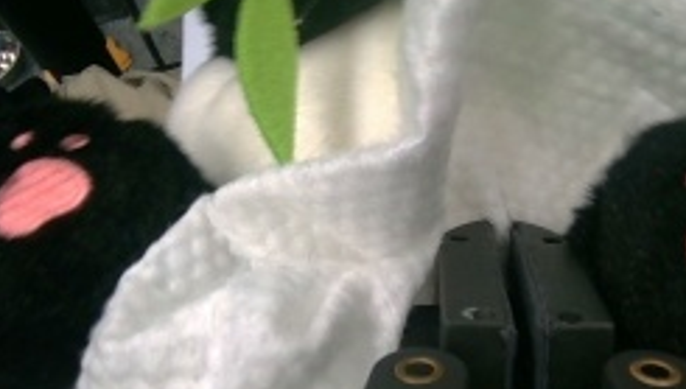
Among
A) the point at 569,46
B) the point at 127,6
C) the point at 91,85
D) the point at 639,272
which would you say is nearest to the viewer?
the point at 639,272

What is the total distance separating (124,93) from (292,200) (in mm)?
327

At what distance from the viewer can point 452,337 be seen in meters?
0.078

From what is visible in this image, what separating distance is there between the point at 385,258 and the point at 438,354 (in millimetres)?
45

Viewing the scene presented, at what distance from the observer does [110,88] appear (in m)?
0.416

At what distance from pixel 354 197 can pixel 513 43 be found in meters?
0.054

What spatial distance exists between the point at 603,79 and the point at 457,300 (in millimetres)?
79

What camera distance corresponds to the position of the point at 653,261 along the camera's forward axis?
0.270ft

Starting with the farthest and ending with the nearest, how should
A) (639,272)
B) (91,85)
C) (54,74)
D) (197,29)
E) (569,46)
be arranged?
(54,74), (91,85), (197,29), (569,46), (639,272)

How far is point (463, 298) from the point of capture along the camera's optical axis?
8.4 centimetres

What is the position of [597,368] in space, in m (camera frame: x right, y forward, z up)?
(0.033, 0.073, -0.022)

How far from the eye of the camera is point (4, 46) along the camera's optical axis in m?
1.345

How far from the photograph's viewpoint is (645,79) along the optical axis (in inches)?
5.20

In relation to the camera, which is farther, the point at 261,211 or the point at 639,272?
the point at 261,211

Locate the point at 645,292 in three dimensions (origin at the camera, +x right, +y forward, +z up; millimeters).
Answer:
(43, 80, -14)

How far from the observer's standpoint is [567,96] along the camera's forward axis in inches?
5.39

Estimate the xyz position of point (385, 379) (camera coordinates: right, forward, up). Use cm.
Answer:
(0.5, 7.0, -2.1)

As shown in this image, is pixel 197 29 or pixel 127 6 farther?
pixel 127 6

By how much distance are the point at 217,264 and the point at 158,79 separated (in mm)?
333

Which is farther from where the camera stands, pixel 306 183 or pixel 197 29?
pixel 197 29

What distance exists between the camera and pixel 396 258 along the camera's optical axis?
0.117 meters

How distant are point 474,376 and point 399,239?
0.044 metres

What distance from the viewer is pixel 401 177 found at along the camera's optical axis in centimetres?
11.4
